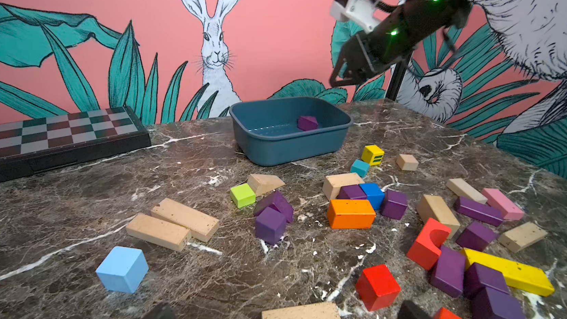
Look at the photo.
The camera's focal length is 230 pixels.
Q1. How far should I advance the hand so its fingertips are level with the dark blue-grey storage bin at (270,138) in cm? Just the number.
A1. 31.9

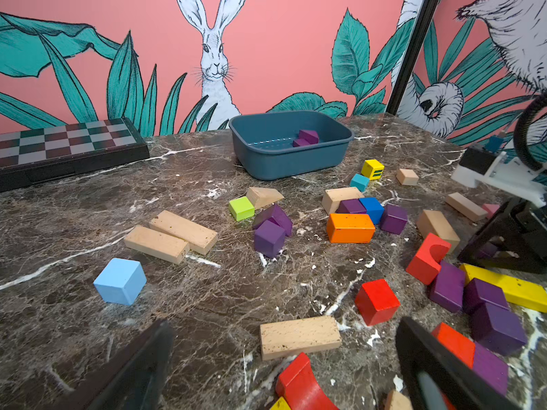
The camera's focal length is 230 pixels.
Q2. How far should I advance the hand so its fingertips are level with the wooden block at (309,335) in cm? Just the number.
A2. 7.5

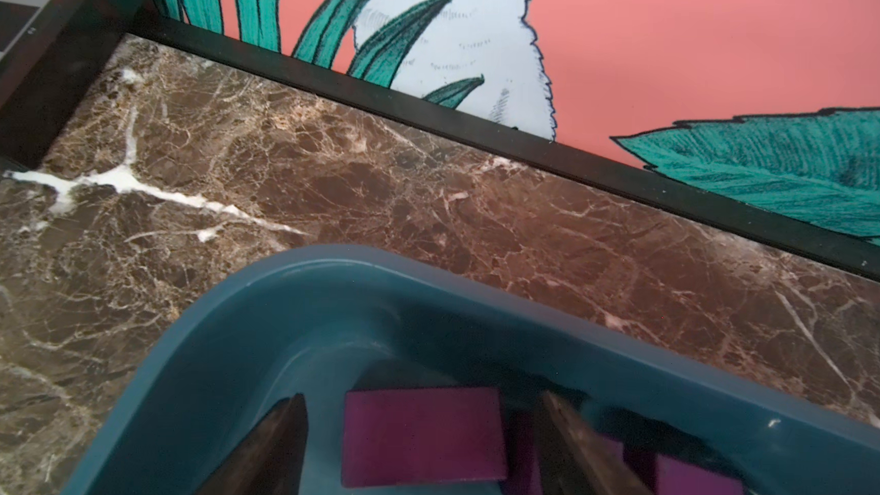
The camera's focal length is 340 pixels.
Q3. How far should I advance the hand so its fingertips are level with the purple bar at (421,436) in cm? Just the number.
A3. 1.8

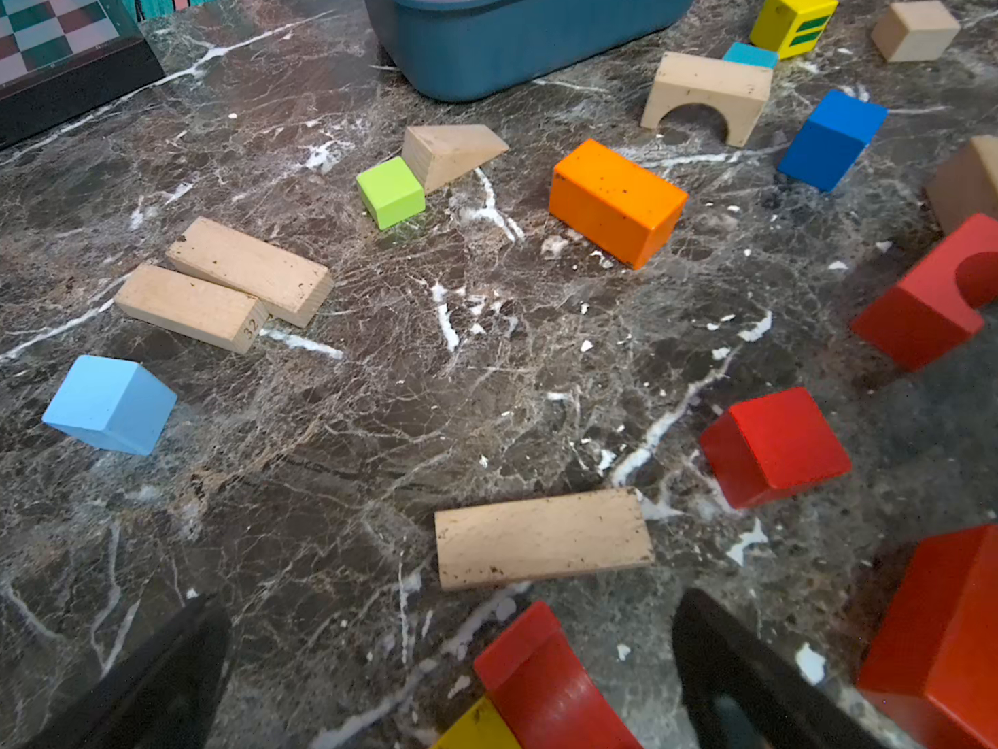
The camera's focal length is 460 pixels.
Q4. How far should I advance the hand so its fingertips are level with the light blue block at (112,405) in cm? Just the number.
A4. 9.4

